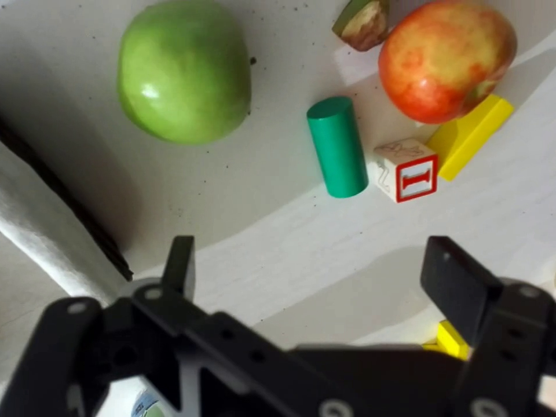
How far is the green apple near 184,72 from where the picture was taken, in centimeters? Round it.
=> 19 centimeters
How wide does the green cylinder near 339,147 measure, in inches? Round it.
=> 1 inch
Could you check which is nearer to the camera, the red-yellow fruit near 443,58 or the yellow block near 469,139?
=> The red-yellow fruit
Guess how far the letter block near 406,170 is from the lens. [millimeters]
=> 279 millimeters
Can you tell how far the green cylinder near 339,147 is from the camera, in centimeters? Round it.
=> 27 centimeters
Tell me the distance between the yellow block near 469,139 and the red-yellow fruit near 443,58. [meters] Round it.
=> 0.09 meters
